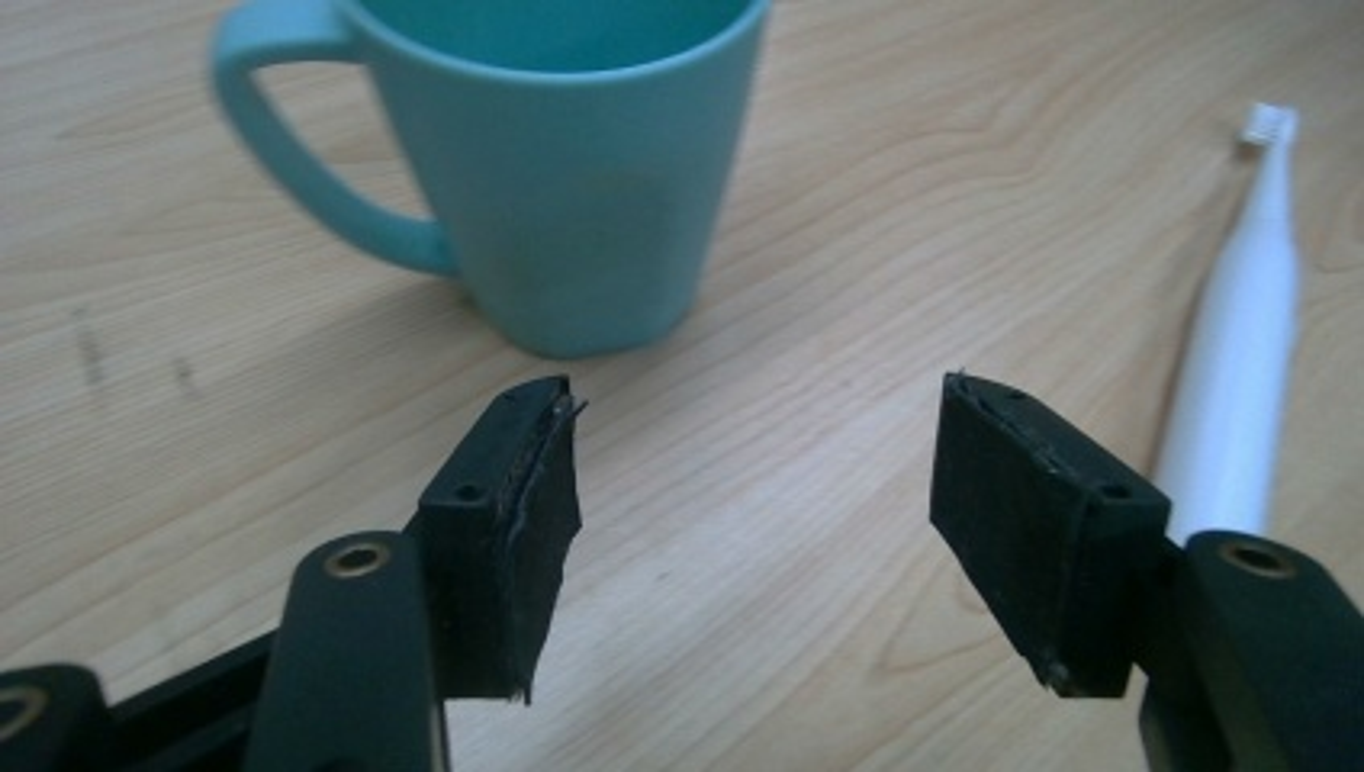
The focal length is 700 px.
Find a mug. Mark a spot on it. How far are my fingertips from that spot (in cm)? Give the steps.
Where the fingertips would meet: pixel (744, 398), depth ≈ 11.2 cm
Mug: pixel (564, 104), depth ≈ 12.2 cm
Forward = object depth − fingertip depth = 12.2 − 11.2 = 1.0 cm
Right of the fingertips ≈ -3.0 cm
Down from the fingertips ≈ -5.1 cm
Total distance = √(forward² + right² + down²) = √(1.0² + (-3.0)² + (-5.1)²) = 6.0 cm
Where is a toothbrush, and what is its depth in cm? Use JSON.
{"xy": [1214, 471], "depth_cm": 18.6}
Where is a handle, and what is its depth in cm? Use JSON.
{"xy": [278, 30], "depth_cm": 13.7}
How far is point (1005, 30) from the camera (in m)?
0.310
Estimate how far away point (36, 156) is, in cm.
23.3
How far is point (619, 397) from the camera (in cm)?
20.2
